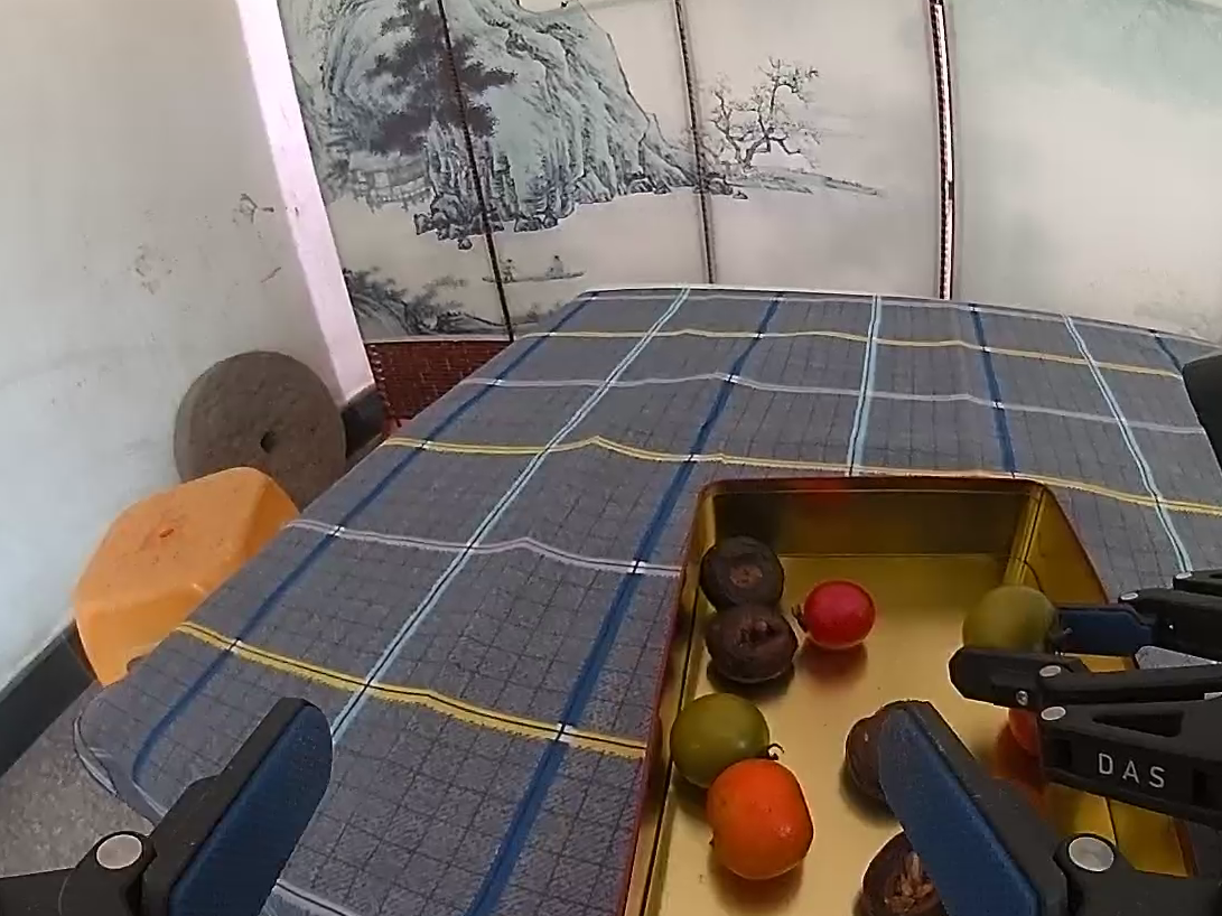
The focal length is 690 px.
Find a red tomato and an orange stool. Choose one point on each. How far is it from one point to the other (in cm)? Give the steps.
Red tomato: at (838, 614), depth ~ 27.6 cm
Orange stool: at (180, 563), depth ~ 73.0 cm
Difference in the image plane ~ 61.7 cm
Depth difference = 73.0 - 27.6 = 45.4 cm
Total distance = sqrt(difference in the image plane**2 + depth difference**2) = sqrt(61.7**2 + 45.4**2) = 76.6 cm
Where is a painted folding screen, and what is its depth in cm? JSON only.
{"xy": [712, 87], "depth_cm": 104.6}
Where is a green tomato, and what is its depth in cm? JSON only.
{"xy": [1009, 616], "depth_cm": 21.1}
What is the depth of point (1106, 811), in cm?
19.1
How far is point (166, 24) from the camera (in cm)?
107.6
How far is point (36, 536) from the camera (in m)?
1.114
